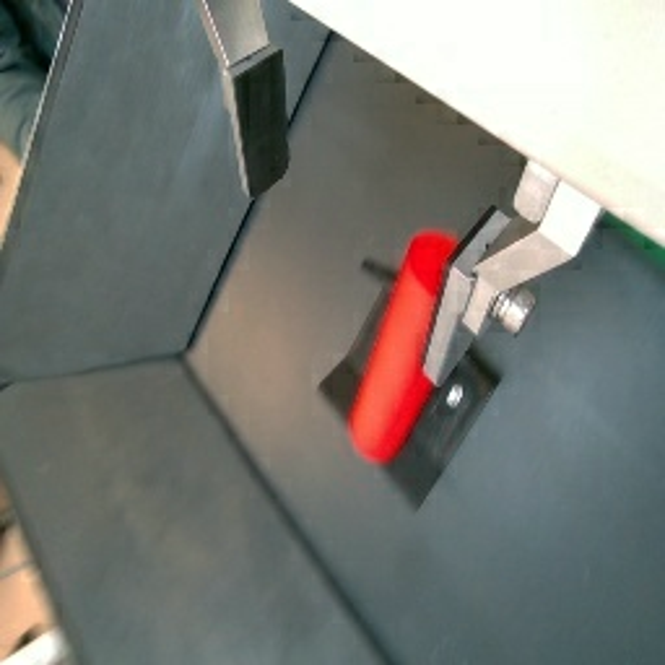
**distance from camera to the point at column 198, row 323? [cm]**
Depth: 49.7 cm.

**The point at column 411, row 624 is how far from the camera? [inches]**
14.8 in, roughly.

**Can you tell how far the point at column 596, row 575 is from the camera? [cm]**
It's roughly 31.0 cm from the lens.

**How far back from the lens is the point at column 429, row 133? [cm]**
36.8 cm, roughly.

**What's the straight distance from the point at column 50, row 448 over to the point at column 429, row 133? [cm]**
Approximately 47.0 cm.

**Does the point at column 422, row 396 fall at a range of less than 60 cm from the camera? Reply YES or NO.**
YES.

